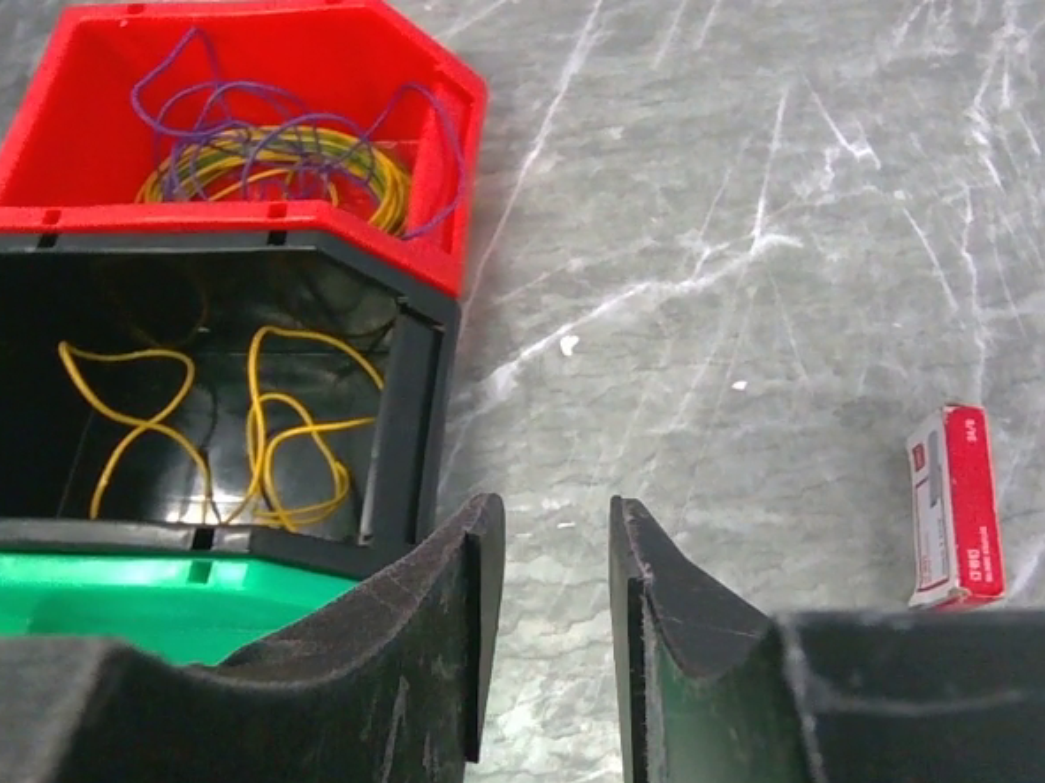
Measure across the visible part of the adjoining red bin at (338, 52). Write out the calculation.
Actual size ≈ 18.4 cm
Edge pixels: (28, 96), (476, 156)
Size in the image = √((476 - 28)² + (156 - 96)²) = 452 px
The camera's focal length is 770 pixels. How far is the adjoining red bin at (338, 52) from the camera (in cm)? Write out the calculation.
Distance = focal length · actual size / size in the image = 770 · 18.4 / 452 = 31.3 cm
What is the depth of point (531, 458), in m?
0.322
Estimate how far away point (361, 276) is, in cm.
28.8
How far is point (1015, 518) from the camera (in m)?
0.299
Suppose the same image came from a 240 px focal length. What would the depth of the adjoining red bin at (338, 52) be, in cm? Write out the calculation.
Distance = focal length · actual size / size in the image = 240 · 18.4 / 452 = 9.8 cm
